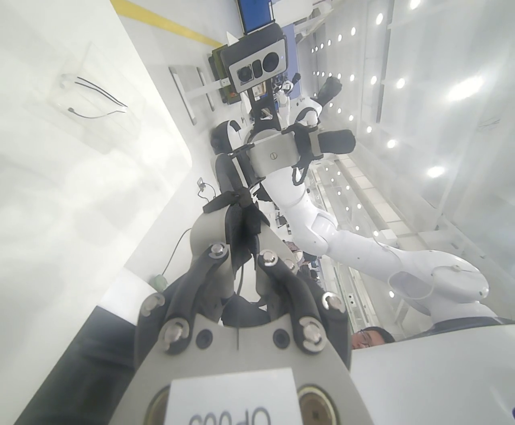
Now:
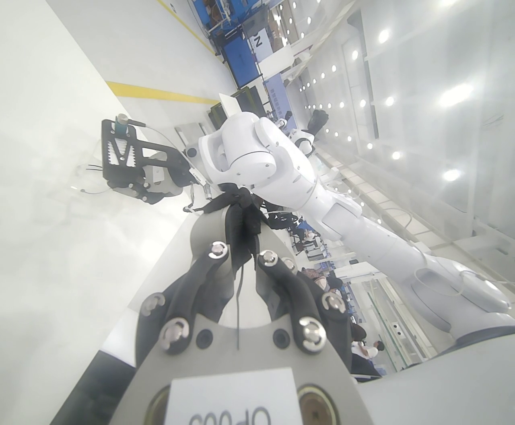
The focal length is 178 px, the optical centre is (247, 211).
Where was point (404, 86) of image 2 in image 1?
[419, 69]
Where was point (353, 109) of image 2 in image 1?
[362, 85]
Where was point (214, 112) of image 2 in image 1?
[215, 58]
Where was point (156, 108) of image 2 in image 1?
[147, 35]
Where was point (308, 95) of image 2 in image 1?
[319, 58]
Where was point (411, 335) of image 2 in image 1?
[361, 304]
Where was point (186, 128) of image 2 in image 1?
[182, 71]
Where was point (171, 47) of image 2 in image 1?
out of view
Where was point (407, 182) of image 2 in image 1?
[394, 172]
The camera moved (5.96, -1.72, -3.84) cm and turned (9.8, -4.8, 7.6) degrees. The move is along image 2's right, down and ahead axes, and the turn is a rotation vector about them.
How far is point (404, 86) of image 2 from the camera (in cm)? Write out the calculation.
Same point in image 1: (419, 69)
Lens distortion: small
With the camera's turn undone = (419, 69) rotated by (-9.8, 4.8, -7.6) degrees = (408, 84)
Disparity in x = 408 − 404 = 4 px, too small to triangulate
Estimated depth ≈ 395.3 cm
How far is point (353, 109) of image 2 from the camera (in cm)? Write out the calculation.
Same point in image 1: (362, 85)
Lens distortion: small
With the camera's turn undone = (362, 85) rotated by (-9.8, 4.8, -7.6) degrees = (355, 107)
Disparity in x = 355 − 353 = 2 px, too small to triangulate
Estimated depth ≈ 556.0 cm
